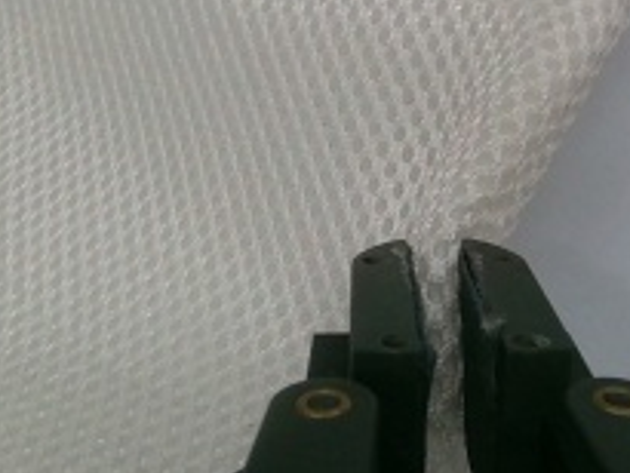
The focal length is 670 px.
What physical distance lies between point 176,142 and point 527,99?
77 millimetres

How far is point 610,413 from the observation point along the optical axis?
0.208 feet

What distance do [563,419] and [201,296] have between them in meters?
0.077

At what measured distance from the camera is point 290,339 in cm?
11.3

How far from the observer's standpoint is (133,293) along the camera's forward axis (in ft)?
0.437

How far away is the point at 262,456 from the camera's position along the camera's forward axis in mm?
62

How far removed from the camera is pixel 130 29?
0.176 meters

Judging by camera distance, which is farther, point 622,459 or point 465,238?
point 465,238

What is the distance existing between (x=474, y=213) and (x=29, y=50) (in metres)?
0.136

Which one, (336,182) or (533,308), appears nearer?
(533,308)

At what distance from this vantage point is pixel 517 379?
2.80 inches

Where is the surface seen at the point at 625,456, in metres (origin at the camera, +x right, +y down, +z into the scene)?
(0.028, 0.020, 0.057)

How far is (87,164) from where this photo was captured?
0.159 m

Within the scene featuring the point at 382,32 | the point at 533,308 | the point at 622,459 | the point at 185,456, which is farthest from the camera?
the point at 382,32

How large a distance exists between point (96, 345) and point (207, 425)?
33 mm

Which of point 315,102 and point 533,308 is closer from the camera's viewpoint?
point 533,308

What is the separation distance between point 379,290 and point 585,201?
0.207ft

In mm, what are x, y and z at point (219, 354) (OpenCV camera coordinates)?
(-16, 21, 117)

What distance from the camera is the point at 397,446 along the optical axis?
0.074 meters

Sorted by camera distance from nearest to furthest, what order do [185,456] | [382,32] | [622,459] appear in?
[622,459] < [185,456] < [382,32]

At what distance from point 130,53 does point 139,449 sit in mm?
102

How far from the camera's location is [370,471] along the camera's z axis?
59 millimetres

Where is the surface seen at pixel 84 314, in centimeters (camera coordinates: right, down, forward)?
(-4.4, 1.5, 13.5)
